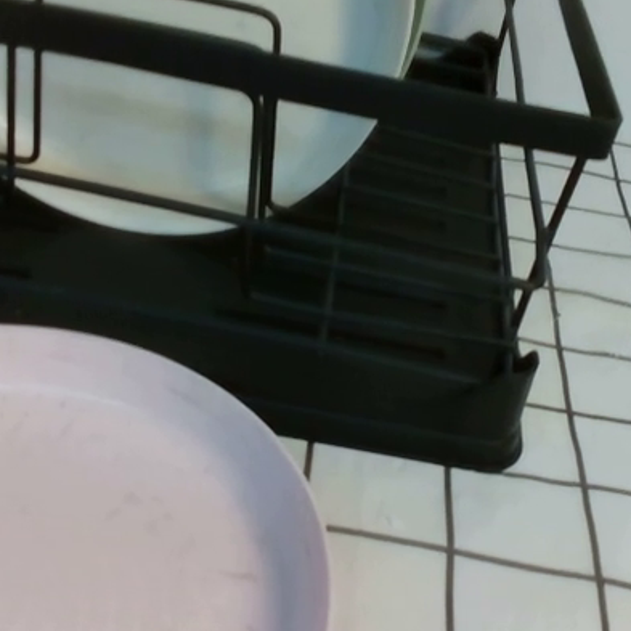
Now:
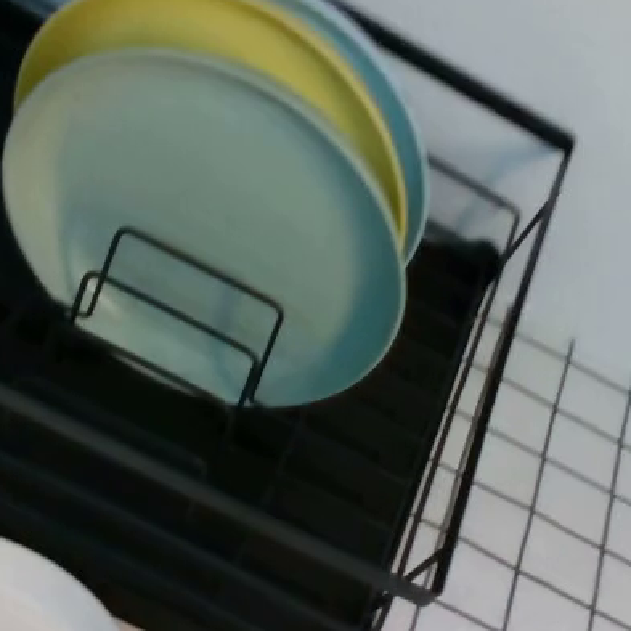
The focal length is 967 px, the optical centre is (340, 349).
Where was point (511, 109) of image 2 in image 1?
out of view
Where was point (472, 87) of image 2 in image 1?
out of view
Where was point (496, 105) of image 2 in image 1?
out of view
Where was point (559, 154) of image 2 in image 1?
out of view
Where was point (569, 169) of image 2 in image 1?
out of view
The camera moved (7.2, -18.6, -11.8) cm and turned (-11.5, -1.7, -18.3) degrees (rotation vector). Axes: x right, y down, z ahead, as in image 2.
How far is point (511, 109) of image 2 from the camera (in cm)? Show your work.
Match in image 1: out of view, so can't triangulate
Depth ≈ 55.8 cm
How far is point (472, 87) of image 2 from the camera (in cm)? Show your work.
Match in image 1: out of view, so can't triangulate
Depth ≈ 55.3 cm
